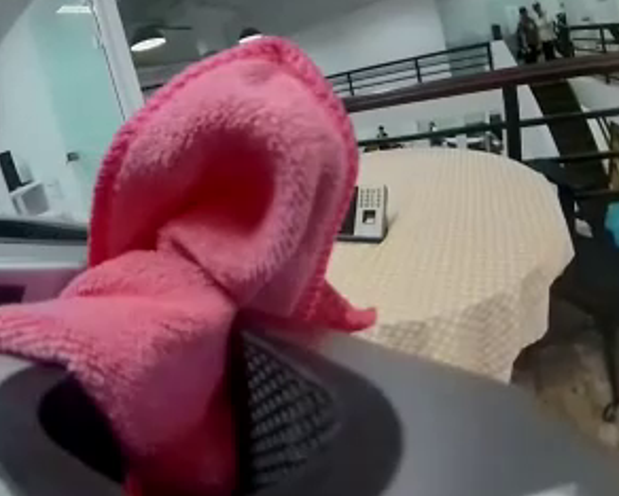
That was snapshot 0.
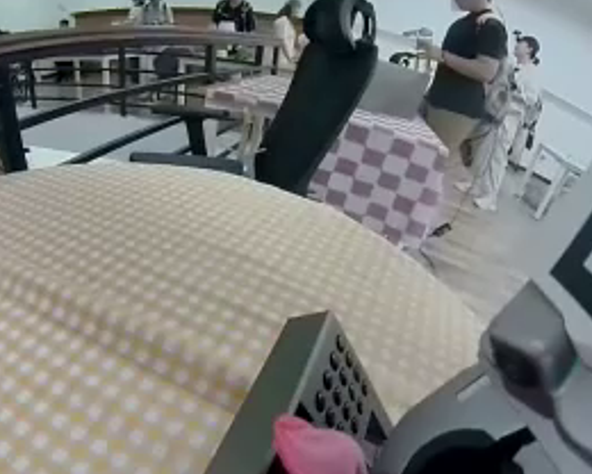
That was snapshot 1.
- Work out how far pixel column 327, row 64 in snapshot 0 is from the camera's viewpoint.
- Approx. 7.53 m
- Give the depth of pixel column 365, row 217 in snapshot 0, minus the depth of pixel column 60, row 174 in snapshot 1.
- 0.35 m
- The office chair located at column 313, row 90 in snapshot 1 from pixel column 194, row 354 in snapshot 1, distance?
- Approx. 0.99 m
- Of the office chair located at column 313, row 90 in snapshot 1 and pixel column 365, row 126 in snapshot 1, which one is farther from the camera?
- Pixel column 365, row 126 in snapshot 1
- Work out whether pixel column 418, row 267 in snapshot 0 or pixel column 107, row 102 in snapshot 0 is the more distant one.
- Pixel column 107, row 102 in snapshot 0
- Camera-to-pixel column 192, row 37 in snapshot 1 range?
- Approx. 1.58 m
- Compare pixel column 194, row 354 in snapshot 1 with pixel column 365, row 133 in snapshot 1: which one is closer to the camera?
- Pixel column 194, row 354 in snapshot 1
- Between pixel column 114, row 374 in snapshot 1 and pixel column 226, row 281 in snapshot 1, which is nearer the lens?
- Pixel column 114, row 374 in snapshot 1
